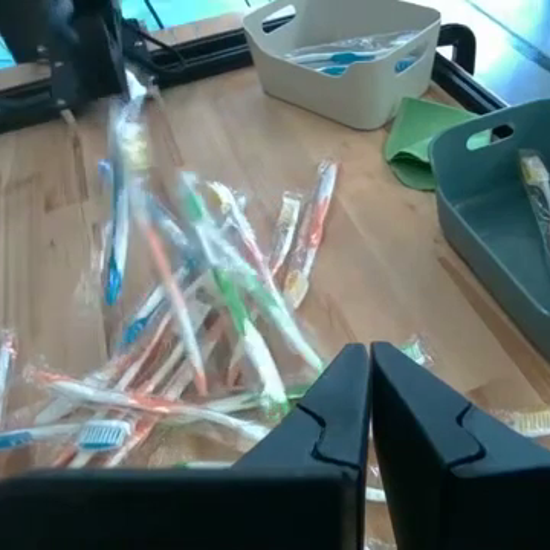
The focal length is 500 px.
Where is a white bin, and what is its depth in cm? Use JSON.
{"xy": [353, 98], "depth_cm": 50.0}
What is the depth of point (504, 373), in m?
0.333
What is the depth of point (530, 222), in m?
0.415
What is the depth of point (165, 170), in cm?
51.3
